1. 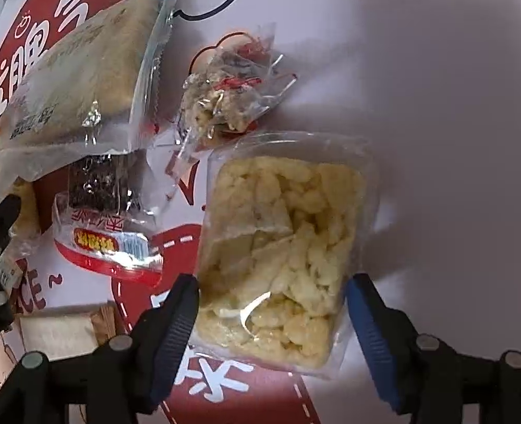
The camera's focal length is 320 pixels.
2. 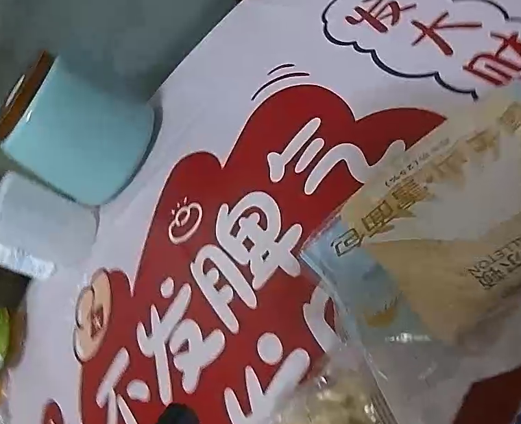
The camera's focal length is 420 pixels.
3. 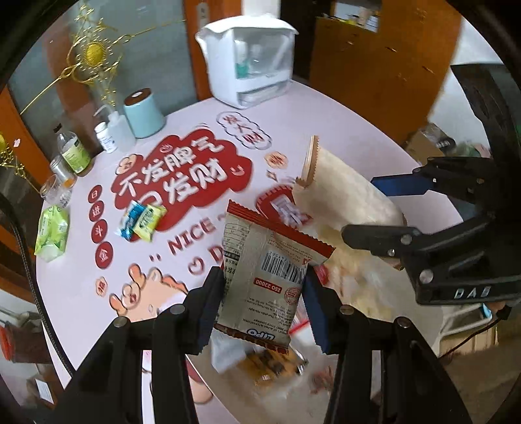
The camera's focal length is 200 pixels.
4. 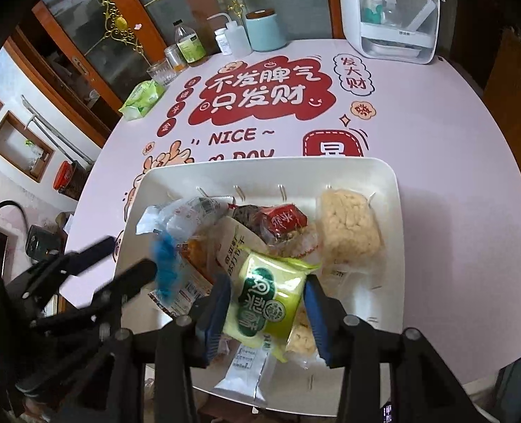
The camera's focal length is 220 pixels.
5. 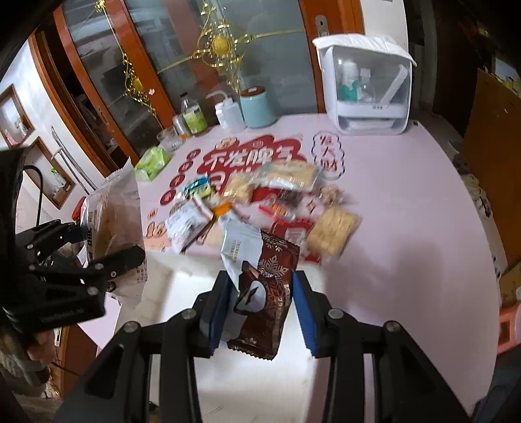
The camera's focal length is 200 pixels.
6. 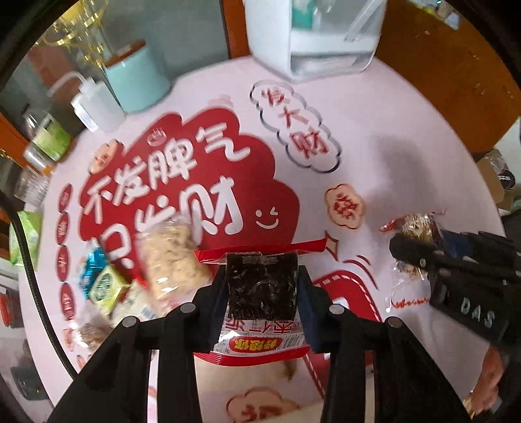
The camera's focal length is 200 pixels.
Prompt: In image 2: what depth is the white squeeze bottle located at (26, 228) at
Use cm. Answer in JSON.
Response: {"estimate_cm": 33.9}

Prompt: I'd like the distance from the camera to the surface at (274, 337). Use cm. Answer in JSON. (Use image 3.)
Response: {"estimate_cm": 10.3}

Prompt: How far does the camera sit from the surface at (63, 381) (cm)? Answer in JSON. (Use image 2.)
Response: {"estimate_cm": 33.2}

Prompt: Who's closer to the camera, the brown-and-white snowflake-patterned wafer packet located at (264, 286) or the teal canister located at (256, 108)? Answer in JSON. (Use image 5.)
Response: {"estimate": "brown-and-white snowflake-patterned wafer packet"}

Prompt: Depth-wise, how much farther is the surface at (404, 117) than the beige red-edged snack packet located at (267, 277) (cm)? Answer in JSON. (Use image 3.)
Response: {"estimate_cm": 114.4}

